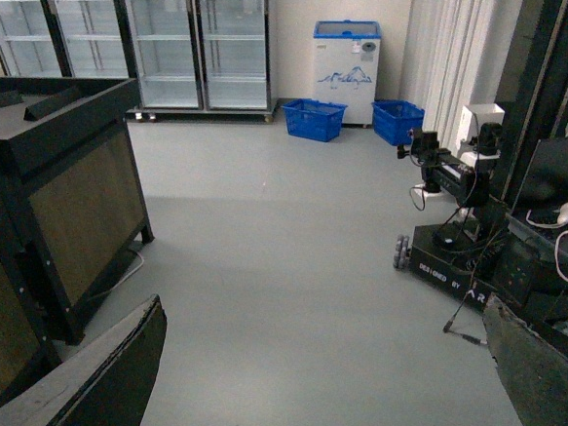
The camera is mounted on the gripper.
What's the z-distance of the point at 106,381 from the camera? 0.071 meters from the camera.
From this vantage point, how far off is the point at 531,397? I'd estimate 0.082 meters.
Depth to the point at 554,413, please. It's roughly 0.077 meters from the lens.
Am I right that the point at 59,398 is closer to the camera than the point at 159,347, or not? Yes
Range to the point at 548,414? The camera is 0.078 meters from the point at 548,414.
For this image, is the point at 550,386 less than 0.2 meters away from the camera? Yes
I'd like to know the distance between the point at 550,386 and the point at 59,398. About 0.093 meters.
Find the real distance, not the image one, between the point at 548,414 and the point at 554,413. About 0.002 meters, straight-line.
